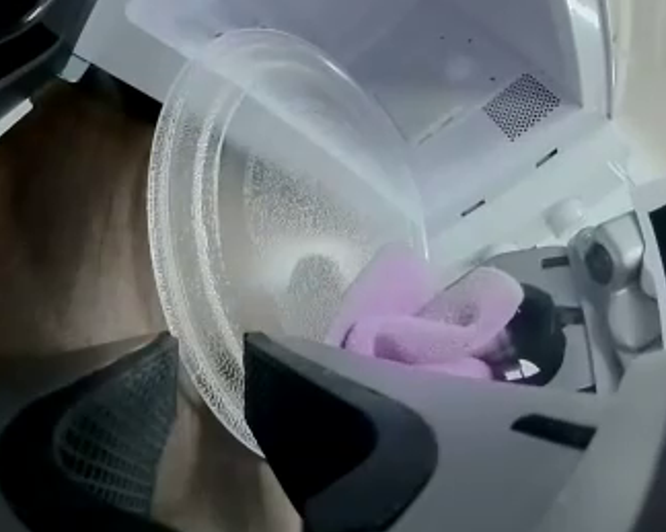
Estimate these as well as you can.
Q: What's the distance from my viewpoint to the spot at pixel (x=457, y=52)? (Unit: mm)
A: Around 297 millimetres
Q: What's the distance from my viewpoint to the spot at pixel (x=181, y=309)? (Unit: mm)
A: Around 96 millimetres
Q: What's the distance from my viewpoint to the spot at pixel (x=459, y=74)? (Unit: mm)
A: Around 294 millimetres
Q: What's the distance from my viewpoint to the spot at pixel (x=48, y=95)? (Unit: mm)
A: Around 80 millimetres
Q: What's the distance from my viewpoint to the spot at pixel (x=120, y=454)? (Unit: mm)
A: Around 67 millimetres
Q: What's the distance from my viewpoint to the spot at pixel (x=340, y=58)? (Unit: mm)
A: Around 381 millimetres
Q: The spot at pixel (x=366, y=70) — depth? (Unit: mm)
A: Around 370 millimetres
